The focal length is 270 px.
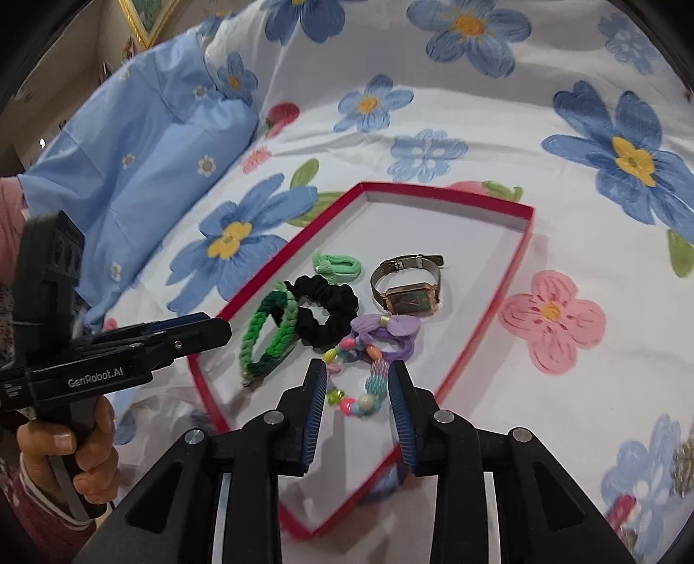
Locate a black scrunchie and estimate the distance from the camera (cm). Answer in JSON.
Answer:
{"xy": [331, 305], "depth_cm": 21.1}

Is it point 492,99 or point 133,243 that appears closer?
point 492,99

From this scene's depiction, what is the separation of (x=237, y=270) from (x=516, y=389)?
31.2 cm

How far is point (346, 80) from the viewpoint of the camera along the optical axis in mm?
369

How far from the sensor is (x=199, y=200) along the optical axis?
0.504m

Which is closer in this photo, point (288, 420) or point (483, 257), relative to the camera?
point (288, 420)

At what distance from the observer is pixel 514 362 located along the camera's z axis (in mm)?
144

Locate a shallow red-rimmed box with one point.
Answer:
[518, 243]

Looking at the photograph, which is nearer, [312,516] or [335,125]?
[312,516]

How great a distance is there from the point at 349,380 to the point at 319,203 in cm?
24.0

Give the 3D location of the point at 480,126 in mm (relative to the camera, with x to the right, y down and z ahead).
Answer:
(174, -232, 276)

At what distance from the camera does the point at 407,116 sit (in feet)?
1.090

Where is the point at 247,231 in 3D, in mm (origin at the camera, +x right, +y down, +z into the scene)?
(-153, -96, 362)

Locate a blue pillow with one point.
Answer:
[144,144]

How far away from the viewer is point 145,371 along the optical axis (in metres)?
0.097

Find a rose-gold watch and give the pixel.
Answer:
(410, 283)

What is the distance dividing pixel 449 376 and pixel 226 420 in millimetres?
175

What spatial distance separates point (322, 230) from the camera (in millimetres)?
299

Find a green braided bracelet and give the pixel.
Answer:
(265, 342)

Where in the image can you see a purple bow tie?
(384, 331)

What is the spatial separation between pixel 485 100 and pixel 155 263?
0.657 metres

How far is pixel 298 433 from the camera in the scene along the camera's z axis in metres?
0.075

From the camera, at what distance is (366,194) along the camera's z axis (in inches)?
12.49
